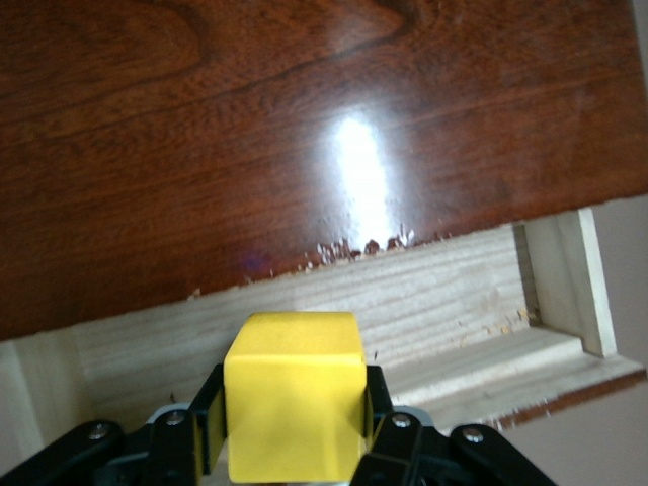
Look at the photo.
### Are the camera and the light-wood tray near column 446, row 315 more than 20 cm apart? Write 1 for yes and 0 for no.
1

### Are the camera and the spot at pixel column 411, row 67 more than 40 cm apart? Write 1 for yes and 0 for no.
0

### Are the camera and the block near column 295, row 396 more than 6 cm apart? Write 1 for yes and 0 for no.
1

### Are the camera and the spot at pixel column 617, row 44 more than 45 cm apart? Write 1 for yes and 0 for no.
0

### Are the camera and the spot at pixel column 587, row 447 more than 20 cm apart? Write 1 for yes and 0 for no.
1

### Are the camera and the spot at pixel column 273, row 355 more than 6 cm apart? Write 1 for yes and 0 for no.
1

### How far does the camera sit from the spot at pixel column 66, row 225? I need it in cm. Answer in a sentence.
Seen from the camera, the spot at pixel column 66, row 225 lies at a depth of 15.2 cm.

